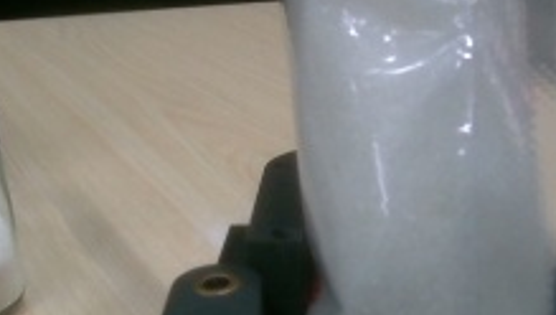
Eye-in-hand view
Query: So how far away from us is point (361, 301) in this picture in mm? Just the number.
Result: 64
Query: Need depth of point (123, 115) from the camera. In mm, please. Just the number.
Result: 390
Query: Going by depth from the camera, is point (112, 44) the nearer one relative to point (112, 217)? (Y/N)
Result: N
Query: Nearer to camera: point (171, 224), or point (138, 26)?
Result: point (171, 224)
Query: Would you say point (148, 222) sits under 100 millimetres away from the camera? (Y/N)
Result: N
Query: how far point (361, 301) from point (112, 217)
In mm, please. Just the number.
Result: 237
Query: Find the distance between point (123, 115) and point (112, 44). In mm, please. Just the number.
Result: 164
